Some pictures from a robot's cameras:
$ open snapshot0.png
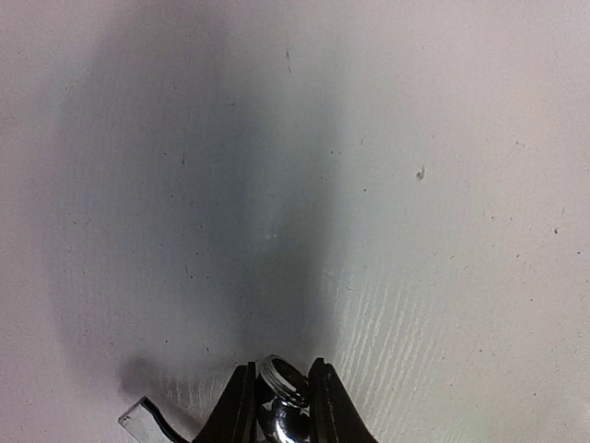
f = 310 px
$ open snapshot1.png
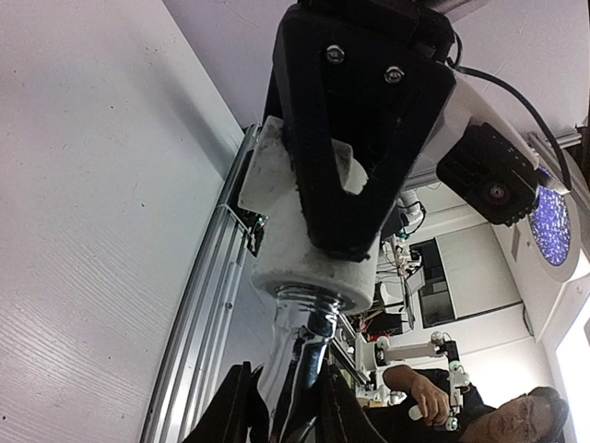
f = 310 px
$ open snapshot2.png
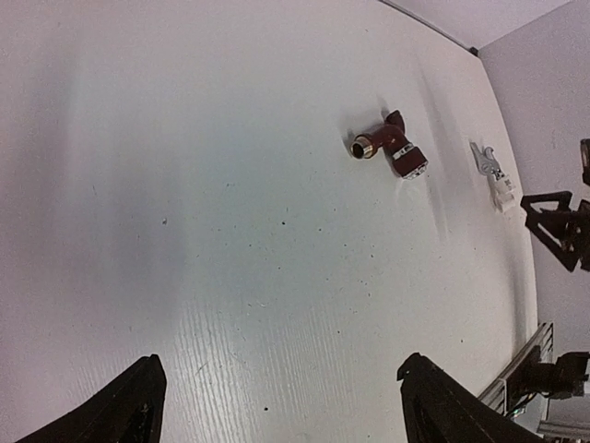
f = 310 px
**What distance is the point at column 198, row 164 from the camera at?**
25.2 cm.

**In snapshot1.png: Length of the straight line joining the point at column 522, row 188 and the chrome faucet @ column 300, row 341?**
12.9 cm.

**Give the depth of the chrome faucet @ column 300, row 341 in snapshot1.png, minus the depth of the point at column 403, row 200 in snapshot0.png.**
-2.7 cm.

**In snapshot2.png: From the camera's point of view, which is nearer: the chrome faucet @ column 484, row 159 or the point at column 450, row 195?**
The point at column 450, row 195.

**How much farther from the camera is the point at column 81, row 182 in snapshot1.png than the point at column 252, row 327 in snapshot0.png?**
20.6 cm.

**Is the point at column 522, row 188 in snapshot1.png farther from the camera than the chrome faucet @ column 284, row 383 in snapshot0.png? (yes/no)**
Yes.

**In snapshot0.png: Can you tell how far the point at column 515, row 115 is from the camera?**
11.7 cm.

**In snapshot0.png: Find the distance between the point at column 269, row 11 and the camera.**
9.3 cm.

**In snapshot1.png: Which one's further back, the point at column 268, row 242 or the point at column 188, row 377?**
The point at column 188, row 377.

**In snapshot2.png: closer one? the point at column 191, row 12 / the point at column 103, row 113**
The point at column 103, row 113.

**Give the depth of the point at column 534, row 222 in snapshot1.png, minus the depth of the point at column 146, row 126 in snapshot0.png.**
278.9 cm.

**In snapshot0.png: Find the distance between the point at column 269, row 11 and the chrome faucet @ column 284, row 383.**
11.8 cm.

